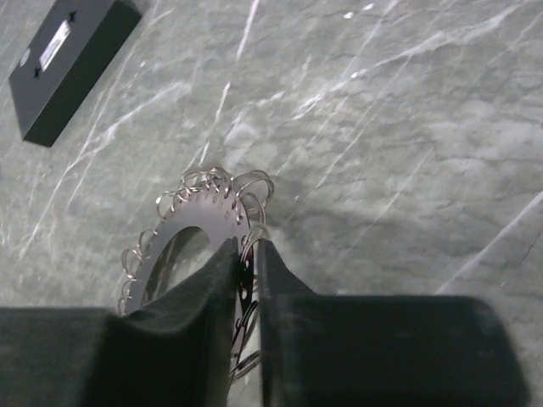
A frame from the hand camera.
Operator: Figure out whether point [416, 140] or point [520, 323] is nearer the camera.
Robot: Pretty sure it's point [520, 323].
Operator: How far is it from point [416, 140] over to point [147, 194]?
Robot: ~181 mm
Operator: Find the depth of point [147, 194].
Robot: Maybe 259 mm.
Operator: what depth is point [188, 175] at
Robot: Somewhere near 238 mm.
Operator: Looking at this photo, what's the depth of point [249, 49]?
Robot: About 229 mm from the camera.
